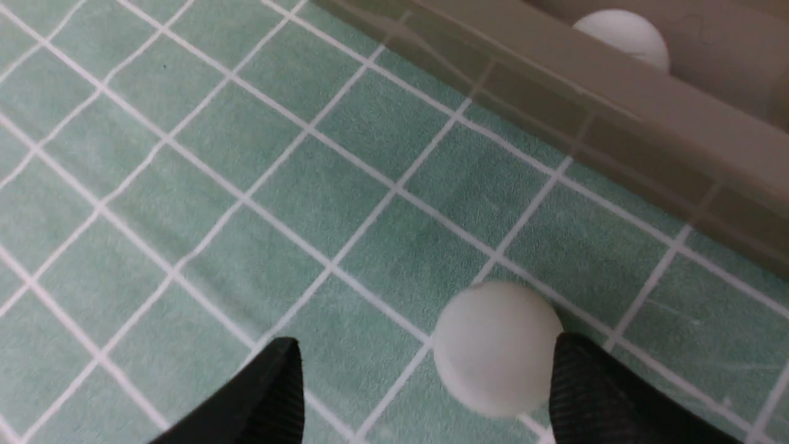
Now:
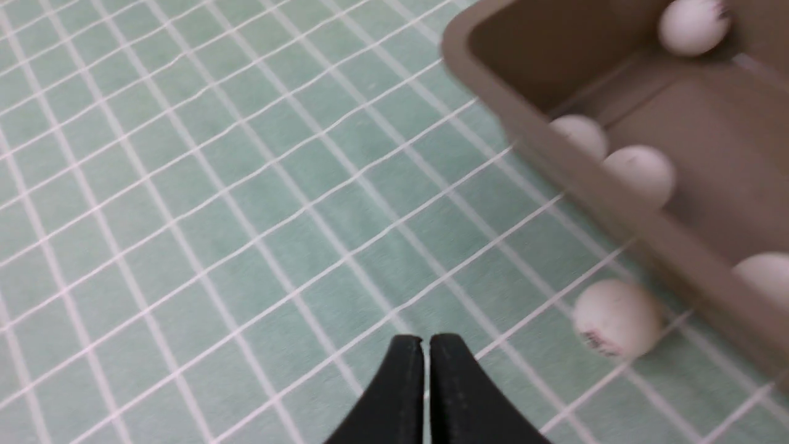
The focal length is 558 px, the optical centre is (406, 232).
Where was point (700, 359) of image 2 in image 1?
[604, 216]
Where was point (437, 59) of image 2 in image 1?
out of view
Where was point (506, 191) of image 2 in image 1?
[311, 57]
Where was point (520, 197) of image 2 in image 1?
[332, 59]
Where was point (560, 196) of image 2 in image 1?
[381, 47]
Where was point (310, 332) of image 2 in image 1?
[65, 324]
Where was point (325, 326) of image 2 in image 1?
[84, 311]
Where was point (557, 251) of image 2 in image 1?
[393, 122]
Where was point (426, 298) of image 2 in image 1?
[223, 232]
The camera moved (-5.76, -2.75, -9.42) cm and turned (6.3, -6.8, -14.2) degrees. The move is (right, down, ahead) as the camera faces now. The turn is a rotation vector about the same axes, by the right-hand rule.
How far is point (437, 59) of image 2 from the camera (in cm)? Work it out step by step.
Match in image 1: out of view, so can't triangulate
Depth by eye ~ 41.4 cm
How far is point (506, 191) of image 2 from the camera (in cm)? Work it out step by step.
Match in image 1: (311, 57)
Lens distortion: small
Corrected for the turn = (311, 57) rotated by (-6.3, 6.8, 14.2) degrees = (416, 114)
Disparity in x = 416 - 506 = -90 px
Pixels from centre = 416 - 406 = 10 px
Depth = (focal length * move right - pixels from centre * move ahead) / disparity = (558 * (-5.76) - 10 * (-9.42)) / (-90) = (-3214.08 - (-94.2)) / (-90) = -3119.88 / (-90) = 34.7 cm
